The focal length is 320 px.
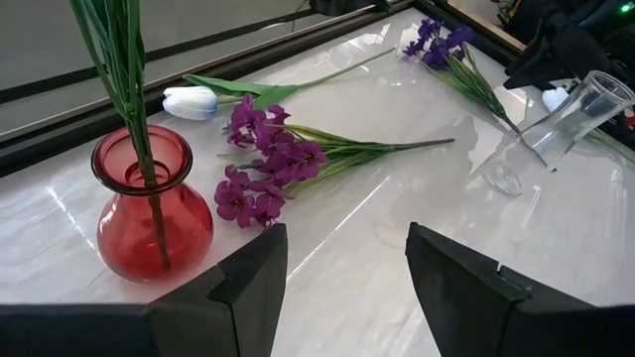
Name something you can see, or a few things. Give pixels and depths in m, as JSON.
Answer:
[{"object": "white tulip", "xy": [190, 101], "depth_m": 0.286}]

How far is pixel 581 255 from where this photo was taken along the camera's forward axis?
361mm

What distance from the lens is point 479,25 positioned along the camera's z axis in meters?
0.655

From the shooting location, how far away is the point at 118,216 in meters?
0.178

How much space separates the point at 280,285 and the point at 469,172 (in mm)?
358

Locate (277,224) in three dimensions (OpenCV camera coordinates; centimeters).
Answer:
(-1.4, 1.4, 10.6)

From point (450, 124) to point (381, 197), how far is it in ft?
0.621

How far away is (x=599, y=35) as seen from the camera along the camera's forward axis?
0.366 m

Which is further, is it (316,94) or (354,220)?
(316,94)

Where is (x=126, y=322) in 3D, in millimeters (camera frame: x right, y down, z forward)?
(-21, 15, 35)

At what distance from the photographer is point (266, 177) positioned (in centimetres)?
29.1

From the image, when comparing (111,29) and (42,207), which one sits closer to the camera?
(111,29)

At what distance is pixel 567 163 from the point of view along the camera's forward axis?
0.469m

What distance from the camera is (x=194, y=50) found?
172.2cm

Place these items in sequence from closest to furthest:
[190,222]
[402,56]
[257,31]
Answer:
[190,222]
[402,56]
[257,31]

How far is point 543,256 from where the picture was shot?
342 mm

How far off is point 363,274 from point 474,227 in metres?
0.147

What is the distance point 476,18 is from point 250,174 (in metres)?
0.644
